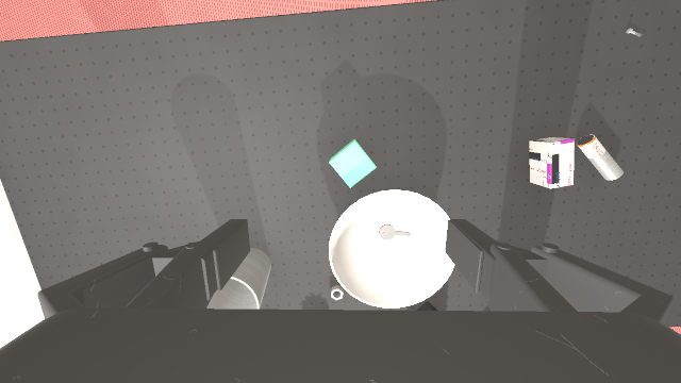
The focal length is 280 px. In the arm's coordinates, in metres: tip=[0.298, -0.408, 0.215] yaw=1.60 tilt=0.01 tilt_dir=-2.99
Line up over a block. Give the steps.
Block: pixel (352, 163)
Where the gripper would land: (346, 163)
Offset right in the image ≈ 0.007 m
Offset up in the image ≈ 0.001 m
Image right, in the arm's axes = (cos(yaw), sin(yaw)) = (cos(1.60), sin(1.60)) = (-0.029, 1.000)
Image up, in the arm's axes = (-sin(yaw), cos(yaw)) = (-1.000, -0.029)
Move = offset right × image right + offset up × image up = 0.007 × (-0.029, 1.000) + 0.001 × (-1.000, -0.029) = (-0.001, 0.007) m
Goal = tip + move = (0.298, -0.408) + (-0.001, 0.007) = (0.297, -0.401) m
Distance to move = √((-0.001)² + 0.007²) = 0.007 m
Lined up before the move (within 0.02 m)? 0.007 < 0.02, so yes
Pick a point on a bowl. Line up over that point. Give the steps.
Bowl: pixel (393, 259)
Where the gripper would land: (346, 163)
Offset right in the image ≈ 0.074 m
Offset up in the image ≈ -0.156 m
Image right, in the arm's axes = (cos(yaw), sin(yaw)) = (cos(1.60), sin(1.60)) = (-0.029, 1.000)
Image up, in the arm's axes = (-sin(yaw), cos(yaw)) = (-1.000, -0.029)
Move = offset right × image right + offset up × image up = 0.074 × (-0.029, 1.000) + (-0.156) × (-1.000, -0.029) = (0.154, 0.079) m
Goal = tip + move = (0.298, -0.408) + (0.154, 0.079) = (0.452, -0.329) m
Distance to move = √(0.154² + 0.079²) = 0.173 m
Lined up before the move (within 0.02 m)? 0.173 ≥ 0.02, so no
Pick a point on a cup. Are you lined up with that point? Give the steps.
Cup: pixel (250, 276)
Where the gripper would land: (346, 163)
Offset right in the image ≈ -0.125 m
Offset up in the image ≈ -0.141 m
Image right, in the arm's axes = (cos(yaw), sin(yaw)) = (cos(1.60), sin(1.60)) = (-0.029, 1.000)
Image up, in the arm's axes = (-sin(yaw), cos(yaw)) = (-1.000, -0.029)
Move = offset right × image right + offset up × image up = -0.125 × (-0.029, 1.000) + (-0.141) × (-1.000, -0.029) = (0.145, -0.121) m
Goal = tip + move = (0.298, -0.408) + (0.145, -0.121) = (0.443, -0.529) m
Distance to move = √(0.145² + (-0.121)²) = 0.189 m
Lined up (within 0.02 m)? 0.189 ≥ 0.02, so no
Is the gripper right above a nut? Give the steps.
Nut: pixel (336, 295)
Where the gripper would land: (346, 163)
Offset right in the image ≈ -0.018 m
Offset up in the image ≈ -0.223 m
Image right, in the arm's axes = (cos(yaw), sin(yaw)) = (cos(1.60), sin(1.60)) = (-0.029, 1.000)
Image up, in the arm's axes = (-sin(yaw), cos(yaw)) = (-1.000, -0.029)
Move = offset right × image right + offset up × image up = -0.018 × (-0.029, 1.000) + (-0.223) × (-1.000, -0.029) = (0.224, -0.012) m
Goal = tip + move = (0.298, -0.408) + (0.224, -0.012) = (0.522, -0.420) m
Distance to move = √(0.224² + (-0.012)²) = 0.224 m
Lined up (within 0.02 m)? 0.224 ≥ 0.02, so no
